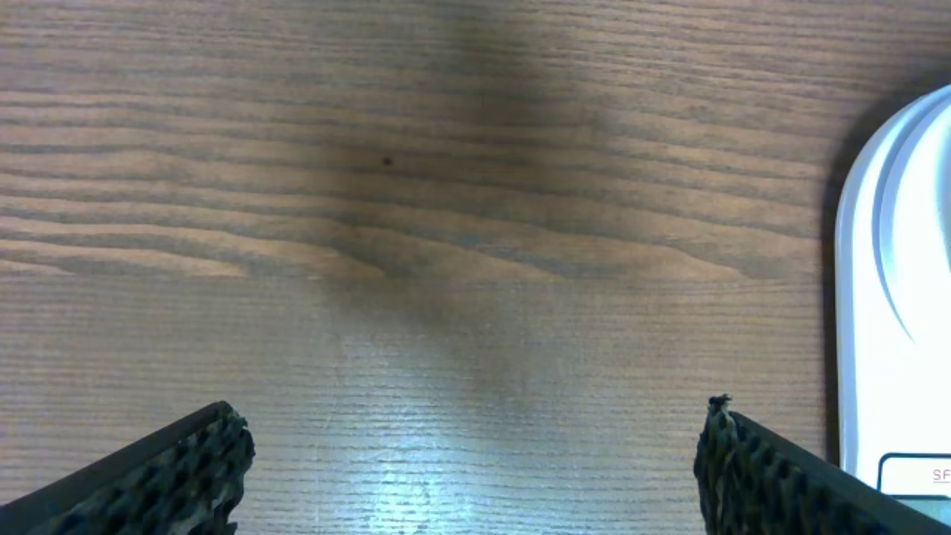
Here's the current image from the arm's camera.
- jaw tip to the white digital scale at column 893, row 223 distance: 8 inches
